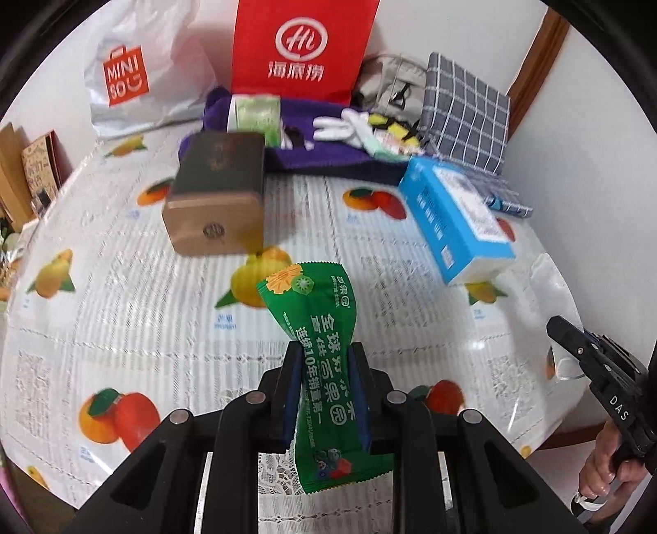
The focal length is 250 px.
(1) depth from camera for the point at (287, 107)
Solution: Looks like 0.363 m.
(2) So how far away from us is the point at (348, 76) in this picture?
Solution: It's roughly 0.338 m from the lens.
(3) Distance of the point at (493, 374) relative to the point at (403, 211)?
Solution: Approximately 0.219 m.
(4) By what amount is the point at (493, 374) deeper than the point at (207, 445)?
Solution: 0.142 m.
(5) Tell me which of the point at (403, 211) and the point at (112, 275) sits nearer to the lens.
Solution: The point at (112, 275) is in front.
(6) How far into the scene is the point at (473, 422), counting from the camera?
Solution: Close to 0.062 m.
